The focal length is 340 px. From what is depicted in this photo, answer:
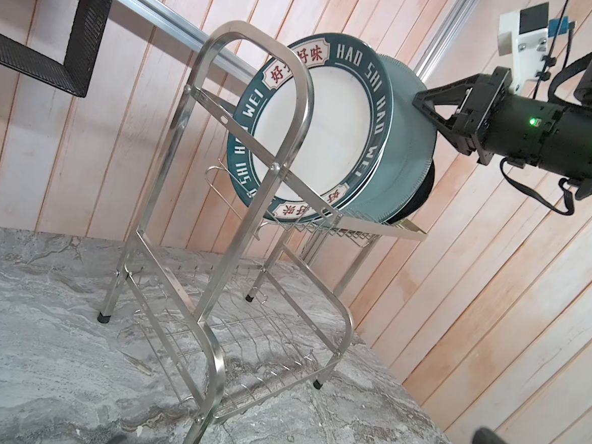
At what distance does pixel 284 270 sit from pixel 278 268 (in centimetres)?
2.1

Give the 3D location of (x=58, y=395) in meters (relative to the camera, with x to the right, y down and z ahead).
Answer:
(-0.262, 0.180, 0.365)

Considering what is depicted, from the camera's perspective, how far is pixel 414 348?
841mm

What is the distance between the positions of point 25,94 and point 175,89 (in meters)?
0.21

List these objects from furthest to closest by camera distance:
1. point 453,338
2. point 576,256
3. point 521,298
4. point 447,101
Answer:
1. point 453,338
2. point 521,298
3. point 576,256
4. point 447,101

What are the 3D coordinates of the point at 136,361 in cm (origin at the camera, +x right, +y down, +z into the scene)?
(-21.5, 17.9, 44.9)

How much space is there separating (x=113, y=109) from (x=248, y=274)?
0.41 metres

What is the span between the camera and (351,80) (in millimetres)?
368

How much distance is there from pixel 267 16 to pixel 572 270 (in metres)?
0.76

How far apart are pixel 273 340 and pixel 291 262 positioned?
0.37 metres

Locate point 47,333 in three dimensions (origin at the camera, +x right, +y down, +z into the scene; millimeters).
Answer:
(-310, 131, 419)

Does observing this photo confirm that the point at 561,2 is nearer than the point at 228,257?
No

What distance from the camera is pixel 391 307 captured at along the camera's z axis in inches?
35.54

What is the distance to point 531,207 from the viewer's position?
74.4 cm

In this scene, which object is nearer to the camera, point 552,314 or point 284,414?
point 284,414

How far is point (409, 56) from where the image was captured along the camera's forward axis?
91.0 centimetres

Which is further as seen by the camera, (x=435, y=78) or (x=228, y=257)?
(x=435, y=78)

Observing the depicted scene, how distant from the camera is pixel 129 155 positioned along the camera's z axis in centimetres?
61.8

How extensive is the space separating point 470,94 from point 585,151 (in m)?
0.11

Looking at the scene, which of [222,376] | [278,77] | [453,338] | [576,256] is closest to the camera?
[222,376]

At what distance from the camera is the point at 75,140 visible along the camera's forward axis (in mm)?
559

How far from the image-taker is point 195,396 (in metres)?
0.36

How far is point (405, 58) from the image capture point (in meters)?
0.90
